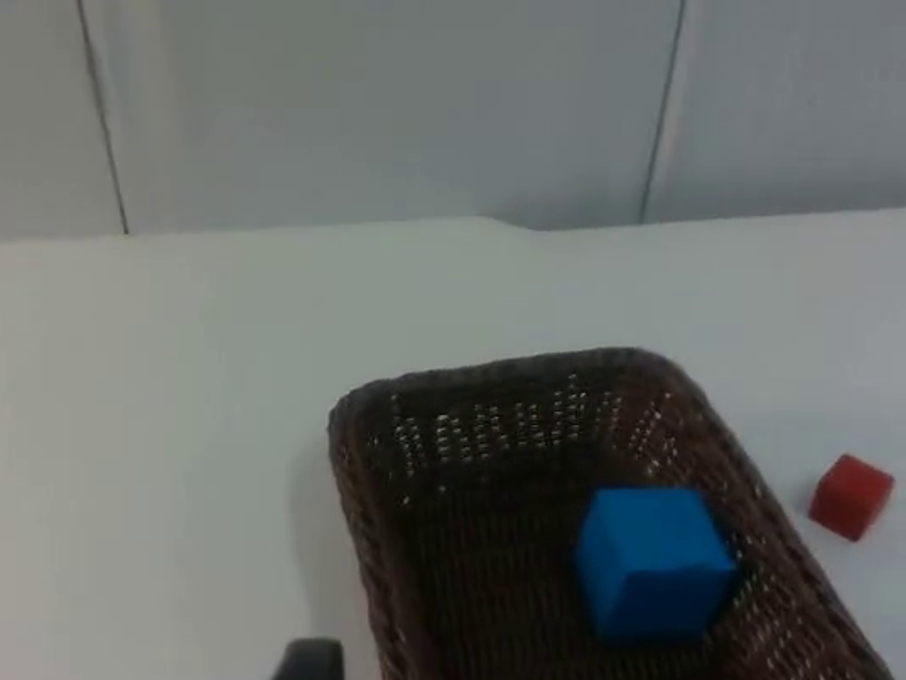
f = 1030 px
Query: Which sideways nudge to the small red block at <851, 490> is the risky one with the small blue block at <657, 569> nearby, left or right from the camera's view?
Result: Left.
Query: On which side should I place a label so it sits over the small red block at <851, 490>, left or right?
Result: Right.
